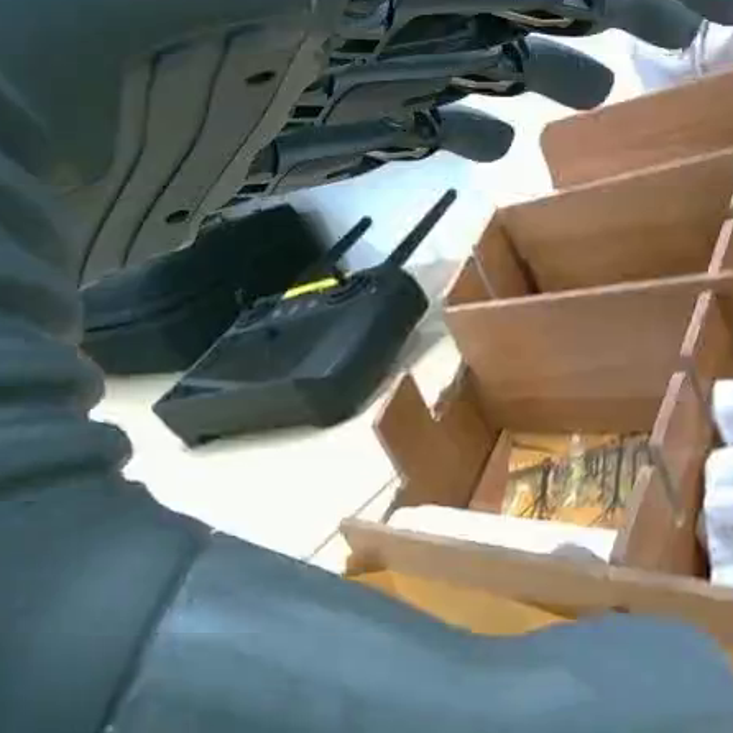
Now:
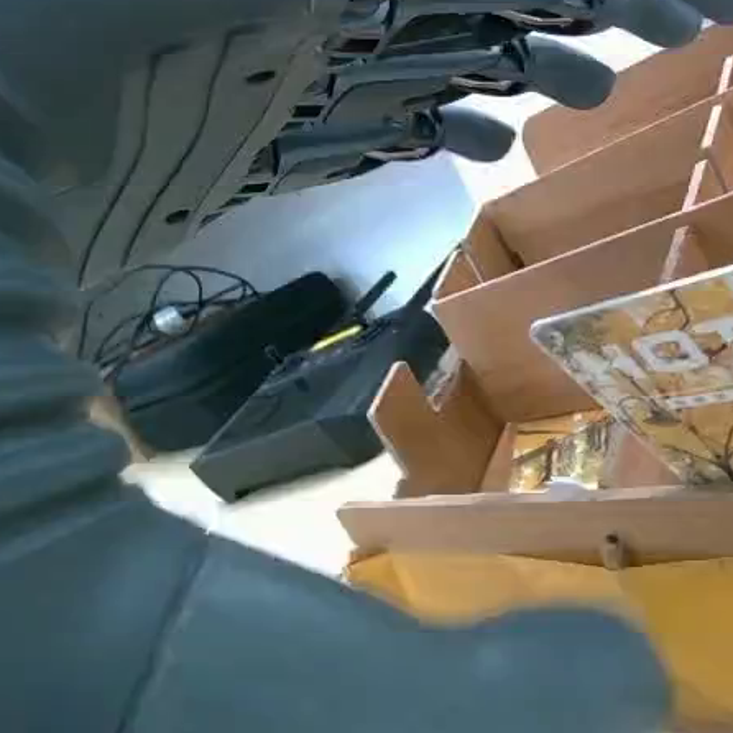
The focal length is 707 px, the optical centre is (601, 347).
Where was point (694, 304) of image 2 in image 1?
moved
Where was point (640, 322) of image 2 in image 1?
moved
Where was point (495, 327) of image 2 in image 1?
[505, 346]
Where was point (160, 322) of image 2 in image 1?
hidden
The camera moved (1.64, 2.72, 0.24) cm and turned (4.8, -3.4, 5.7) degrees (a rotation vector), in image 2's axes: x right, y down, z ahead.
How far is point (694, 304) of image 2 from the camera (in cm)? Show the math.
Same point in image 1: it moved, so can't triangulate
Depth by eye ≈ 8.9 cm
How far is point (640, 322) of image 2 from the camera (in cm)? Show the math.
Same point in image 1: it moved, so can't triangulate
Depth by eye ≈ 9.5 cm
